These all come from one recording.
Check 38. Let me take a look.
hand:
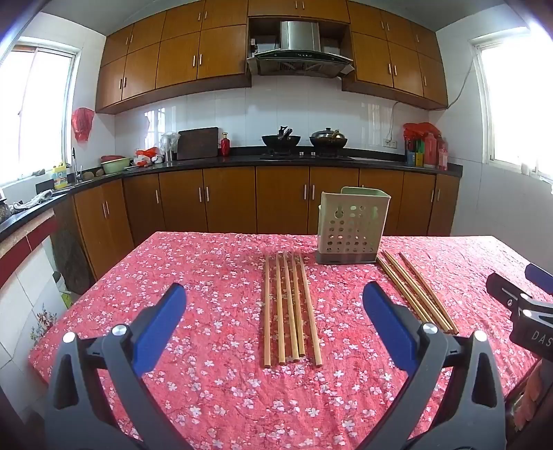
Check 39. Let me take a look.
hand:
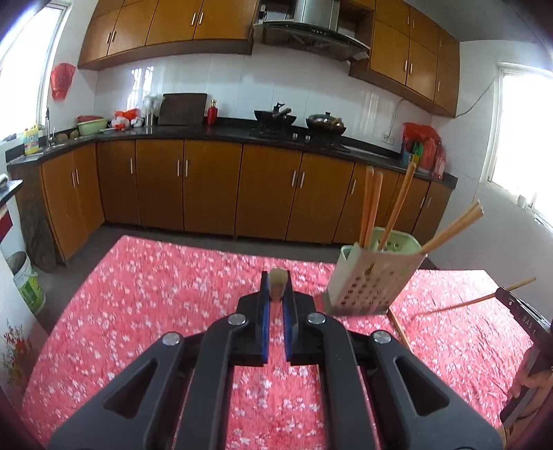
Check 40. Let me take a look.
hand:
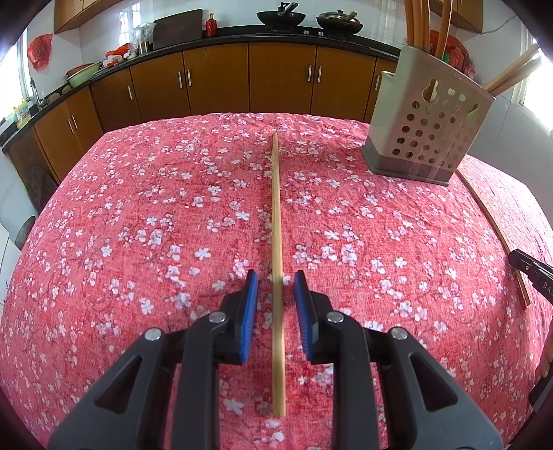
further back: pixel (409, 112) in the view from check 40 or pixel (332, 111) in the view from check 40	Pixel (332, 111) in the view from check 40
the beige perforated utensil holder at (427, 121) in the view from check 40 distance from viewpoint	150 millimetres
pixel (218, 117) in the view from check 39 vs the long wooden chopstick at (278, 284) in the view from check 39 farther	Pixel (218, 117) in the view from check 39
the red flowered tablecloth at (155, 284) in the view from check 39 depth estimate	311 millimetres
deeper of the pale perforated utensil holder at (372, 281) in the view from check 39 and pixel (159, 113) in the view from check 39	Pixel (159, 113) in the view from check 39
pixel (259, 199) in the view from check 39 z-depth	1411 millimetres
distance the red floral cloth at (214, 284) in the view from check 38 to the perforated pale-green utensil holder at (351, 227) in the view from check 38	269 millimetres
